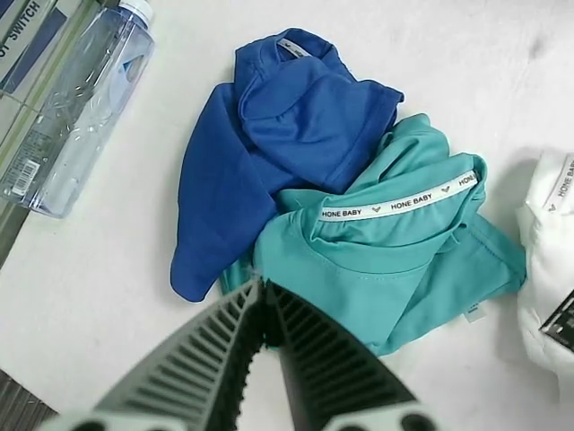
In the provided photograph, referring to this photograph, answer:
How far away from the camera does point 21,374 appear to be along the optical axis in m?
0.385

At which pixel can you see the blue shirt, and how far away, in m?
(270, 153), 0.317 m

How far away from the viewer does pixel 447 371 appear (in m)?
0.295

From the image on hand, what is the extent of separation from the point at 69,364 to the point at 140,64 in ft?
0.993

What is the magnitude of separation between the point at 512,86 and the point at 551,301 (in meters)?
0.170

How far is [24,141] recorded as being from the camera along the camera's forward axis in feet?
1.210

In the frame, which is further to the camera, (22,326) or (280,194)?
(22,326)

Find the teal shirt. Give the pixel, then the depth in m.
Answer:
[395,260], 0.276 m

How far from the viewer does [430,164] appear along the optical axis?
0.934 ft

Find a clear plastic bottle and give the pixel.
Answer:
(76, 108)

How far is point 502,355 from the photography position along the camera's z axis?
11.38 inches

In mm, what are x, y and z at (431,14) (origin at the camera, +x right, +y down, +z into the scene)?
(127, -179, 362)

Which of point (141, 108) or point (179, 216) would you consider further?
point (141, 108)

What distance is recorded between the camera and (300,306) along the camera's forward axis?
11.7 cm

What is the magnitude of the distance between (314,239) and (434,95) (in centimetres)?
17.2

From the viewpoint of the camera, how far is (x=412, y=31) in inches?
14.29

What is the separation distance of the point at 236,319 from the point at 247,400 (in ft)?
0.815

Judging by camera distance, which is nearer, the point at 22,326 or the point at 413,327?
the point at 413,327

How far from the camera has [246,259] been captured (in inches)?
13.11

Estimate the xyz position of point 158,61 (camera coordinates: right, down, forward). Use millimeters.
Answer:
(-138, -163, 431)
